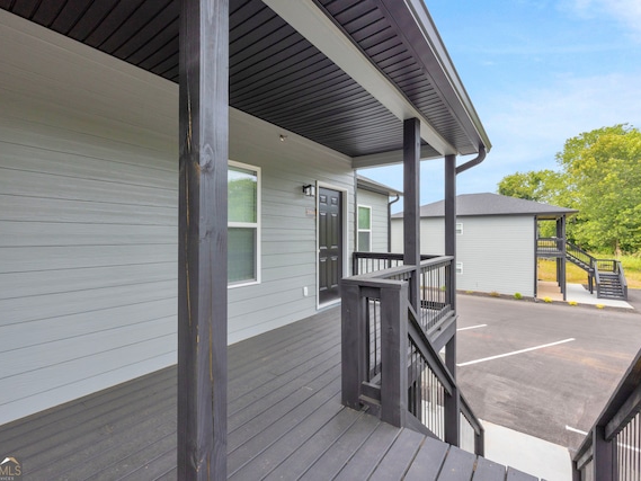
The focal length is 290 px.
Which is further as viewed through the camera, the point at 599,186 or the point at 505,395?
the point at 599,186

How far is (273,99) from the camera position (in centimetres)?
314

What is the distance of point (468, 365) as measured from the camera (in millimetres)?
6439

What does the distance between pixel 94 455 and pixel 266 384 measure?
121 cm

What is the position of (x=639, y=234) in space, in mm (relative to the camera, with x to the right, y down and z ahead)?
(18525, -316, 17718)

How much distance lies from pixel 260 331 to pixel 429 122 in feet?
10.9

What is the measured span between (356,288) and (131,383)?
2.11m

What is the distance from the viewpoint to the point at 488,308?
11038mm

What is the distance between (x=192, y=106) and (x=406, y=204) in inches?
108

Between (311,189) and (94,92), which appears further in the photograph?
(311,189)

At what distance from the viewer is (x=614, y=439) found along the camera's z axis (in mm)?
2191

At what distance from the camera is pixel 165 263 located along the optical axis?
275cm

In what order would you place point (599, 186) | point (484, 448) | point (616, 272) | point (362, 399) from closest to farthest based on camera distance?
1. point (362, 399)
2. point (484, 448)
3. point (616, 272)
4. point (599, 186)

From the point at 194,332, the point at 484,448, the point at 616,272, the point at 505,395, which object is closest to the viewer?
the point at 194,332

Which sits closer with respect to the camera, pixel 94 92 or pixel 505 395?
pixel 94 92

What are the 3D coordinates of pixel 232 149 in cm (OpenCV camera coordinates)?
(-104, -107, 340)

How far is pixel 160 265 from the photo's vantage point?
2.72m

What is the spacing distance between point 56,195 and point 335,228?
153 inches

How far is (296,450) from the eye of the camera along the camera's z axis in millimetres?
1707

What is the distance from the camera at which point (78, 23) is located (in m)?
1.93

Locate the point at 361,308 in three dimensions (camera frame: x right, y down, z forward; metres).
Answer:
(0.29, 0.49, 2.13)

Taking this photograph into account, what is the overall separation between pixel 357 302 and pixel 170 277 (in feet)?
6.07

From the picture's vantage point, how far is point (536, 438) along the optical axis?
4.10 metres
